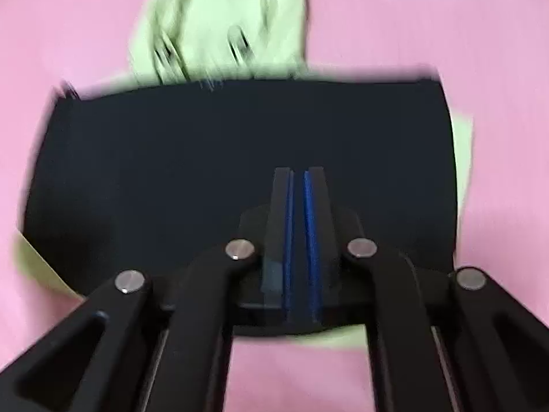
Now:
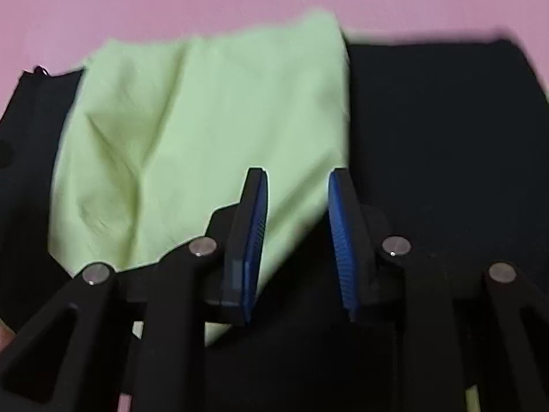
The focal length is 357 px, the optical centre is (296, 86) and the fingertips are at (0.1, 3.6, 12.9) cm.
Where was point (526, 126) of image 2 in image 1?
[428, 150]
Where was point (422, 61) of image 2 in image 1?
[357, 96]
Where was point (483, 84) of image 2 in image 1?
[401, 116]
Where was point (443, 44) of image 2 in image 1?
[377, 83]
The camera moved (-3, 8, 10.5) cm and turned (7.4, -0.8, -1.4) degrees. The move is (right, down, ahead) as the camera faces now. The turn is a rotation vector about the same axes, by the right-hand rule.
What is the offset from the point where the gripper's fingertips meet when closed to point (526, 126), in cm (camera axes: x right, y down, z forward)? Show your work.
Match in image 1: (428, 150)
Lens distortion: too large to triangulate
Depth by eye ≈ 21.5 cm
Right of the camera ≈ 16.4 cm
Down from the camera ≈ 2.9 cm
Offset = (right, down, depth) − fingertips = (16.4, 2.9, 21.5) − (0.1, 3.6, 12.9) = (16.3, -0.7, 8.6) cm
Between the fingers? no
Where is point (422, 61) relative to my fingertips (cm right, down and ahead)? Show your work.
Match in image 1: (357, 96)
Lens distortion: small
Without the rotation = (357, 96) rotated by (-7.4, 0.8, 1.4) degrees = (362, 144)
Parallax in y = 144 − 61 = 83 px
Pixels from centre = 144 − 86 = 58 px
Depth = (focal length × move down − pixels from centre × move ahead) / parallax = (357 × 8 − 58 × 10.5) / 83 = (2856 − 609) / 83 = 2247 / 83 = 27.1 cm
Right of the camera ≈ 10.0 cm
Down from the camera ≈ -2.0 cm
Offset = (right, down, depth) − fingertips = (10.0, -2.0, 27.1) − (0.1, 3.6, 12.9) = (9.9, -5.6, 14.2) cm
Between the fingers? no
